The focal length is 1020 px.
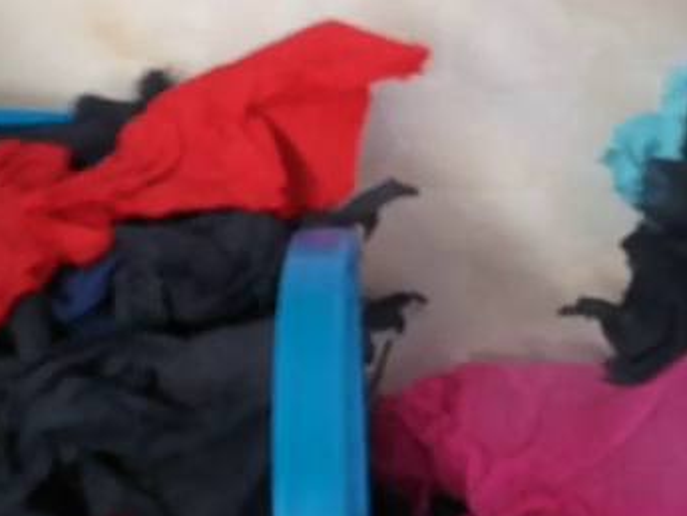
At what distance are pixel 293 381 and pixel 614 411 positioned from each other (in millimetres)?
79

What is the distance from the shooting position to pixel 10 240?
0.151 metres

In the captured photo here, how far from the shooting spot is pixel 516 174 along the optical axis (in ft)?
0.652

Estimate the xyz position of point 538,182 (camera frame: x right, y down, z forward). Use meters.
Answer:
(0.039, -0.015, 0.199)

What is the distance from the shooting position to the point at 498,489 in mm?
166

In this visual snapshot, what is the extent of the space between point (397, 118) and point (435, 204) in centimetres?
1.9

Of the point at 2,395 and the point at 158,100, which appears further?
the point at 158,100

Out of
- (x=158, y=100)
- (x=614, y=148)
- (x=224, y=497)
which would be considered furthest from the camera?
(x=614, y=148)

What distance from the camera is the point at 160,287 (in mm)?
147

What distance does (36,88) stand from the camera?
0.194 m

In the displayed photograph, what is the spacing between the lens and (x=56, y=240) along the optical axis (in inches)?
5.93

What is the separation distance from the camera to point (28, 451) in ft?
0.442

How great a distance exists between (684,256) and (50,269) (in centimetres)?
10.2

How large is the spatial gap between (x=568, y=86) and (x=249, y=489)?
4.40 inches

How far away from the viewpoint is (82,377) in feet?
0.445

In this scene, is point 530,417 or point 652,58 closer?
point 530,417

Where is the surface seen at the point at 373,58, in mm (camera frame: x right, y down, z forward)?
(5, -32, 162)

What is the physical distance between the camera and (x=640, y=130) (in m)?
0.192

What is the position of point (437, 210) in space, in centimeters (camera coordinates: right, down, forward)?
(1.8, -0.9, 19.6)

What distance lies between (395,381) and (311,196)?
0.046 m

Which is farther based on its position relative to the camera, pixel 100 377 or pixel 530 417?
pixel 530 417

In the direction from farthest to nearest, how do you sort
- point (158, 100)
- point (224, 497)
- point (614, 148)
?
point (614, 148) → point (158, 100) → point (224, 497)
